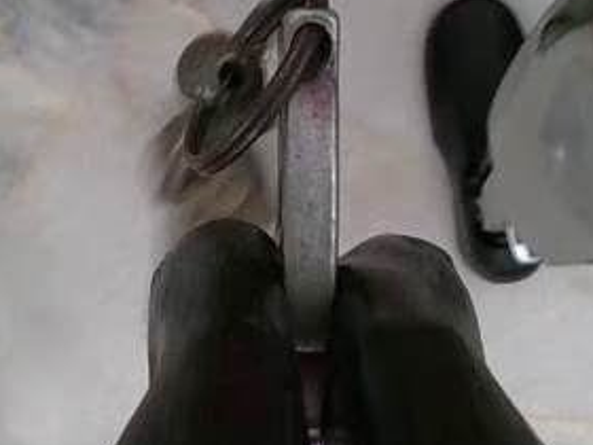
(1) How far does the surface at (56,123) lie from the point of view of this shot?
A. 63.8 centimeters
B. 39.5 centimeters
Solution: A
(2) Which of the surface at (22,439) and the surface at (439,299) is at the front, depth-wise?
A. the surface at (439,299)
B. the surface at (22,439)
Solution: A
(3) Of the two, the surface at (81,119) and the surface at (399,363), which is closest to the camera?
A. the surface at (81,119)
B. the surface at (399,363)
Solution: B
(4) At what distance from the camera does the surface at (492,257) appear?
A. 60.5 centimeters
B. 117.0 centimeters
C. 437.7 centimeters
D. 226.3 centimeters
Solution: A
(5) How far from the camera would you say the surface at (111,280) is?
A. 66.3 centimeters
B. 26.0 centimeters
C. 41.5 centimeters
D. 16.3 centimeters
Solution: A
